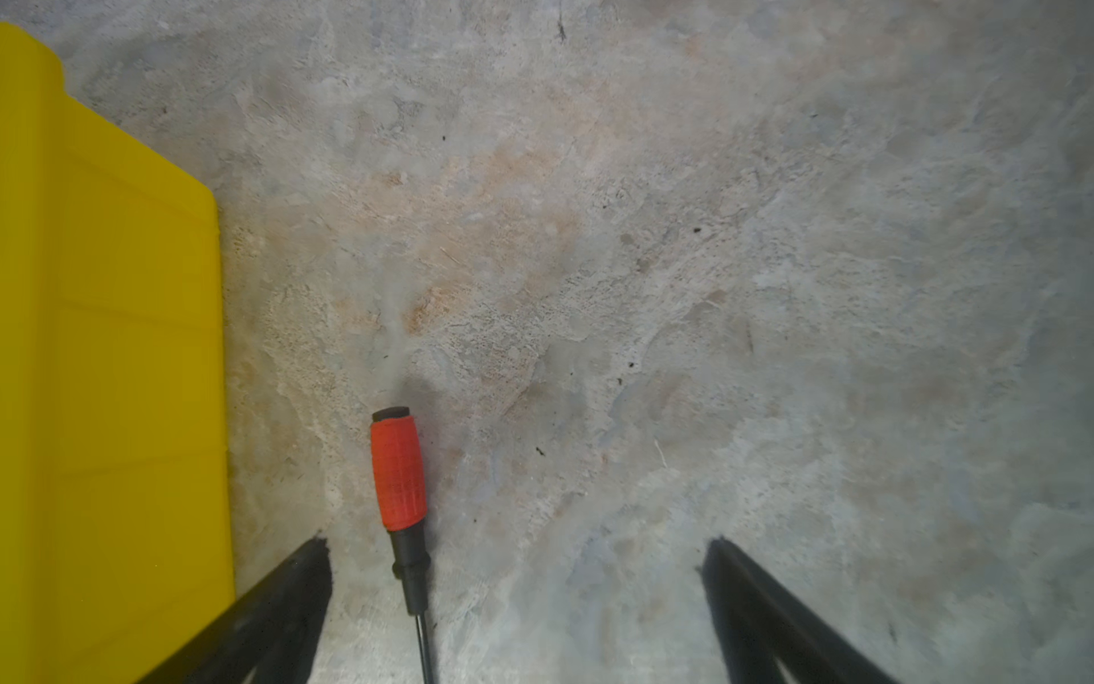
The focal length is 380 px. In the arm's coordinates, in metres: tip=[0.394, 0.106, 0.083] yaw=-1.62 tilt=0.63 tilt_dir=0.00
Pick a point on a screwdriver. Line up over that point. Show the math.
Screwdriver: pixel (396, 450)
Going straight down, the gripper lands at: (523, 495)
Offset right in the picture ~ -0.048 m
Offset up in the picture ~ 0.020 m
Picture right, in the arm's axes = (cos(yaw), sin(yaw)) = (cos(-1.62), sin(-1.62)) = (-0.049, -0.999)
Picture up, in the arm's axes = (-sin(yaw), cos(yaw)) = (0.999, -0.049)
Move = offset right * picture right + offset up * picture up = -0.048 * (-0.049, -0.999) + 0.020 * (0.999, -0.049) = (0.022, 0.047) m
Goal = tip + move = (0.394, 0.106) + (0.022, 0.047) = (0.416, 0.153) m
Length of the move = sqrt(0.022**2 + 0.047**2) = 0.052 m
Lined up to begin with (within 0.02 m)? 0.052 >= 0.02, so no
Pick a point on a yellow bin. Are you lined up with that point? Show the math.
Yellow bin: pixel (115, 566)
Going straight down, the gripper lands at: (523, 495)
Offset right in the picture ~ -0.116 m
Offset up in the picture ~ -0.008 m
Picture right, in the arm's axes = (cos(yaw), sin(yaw)) = (cos(-1.62), sin(-1.62)) = (-0.049, -0.999)
Picture up, in the arm's axes = (-sin(yaw), cos(yaw)) = (0.999, -0.049)
Move = offset right * picture right + offset up * picture up = -0.116 * (-0.049, -0.999) + (-0.008) * (0.999, -0.049) = (-0.002, 0.116) m
Goal = tip + move = (0.394, 0.106) + (-0.002, 0.116) = (0.392, 0.222) m
Length of the move = sqrt((-0.002)**2 + 0.116**2) = 0.116 m
Lined up (within 0.02 m)? 0.116 >= 0.02, so no
